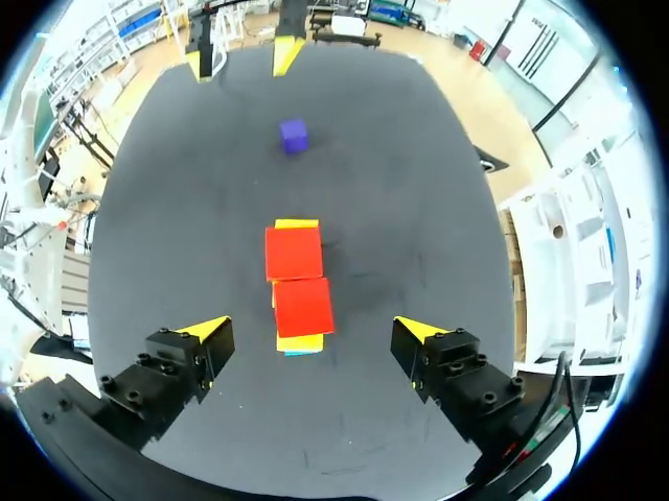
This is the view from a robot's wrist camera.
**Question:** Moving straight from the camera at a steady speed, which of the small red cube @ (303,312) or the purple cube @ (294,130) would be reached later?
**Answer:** The purple cube.

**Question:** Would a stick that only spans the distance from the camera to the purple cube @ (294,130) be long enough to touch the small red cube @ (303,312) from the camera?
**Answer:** Yes.

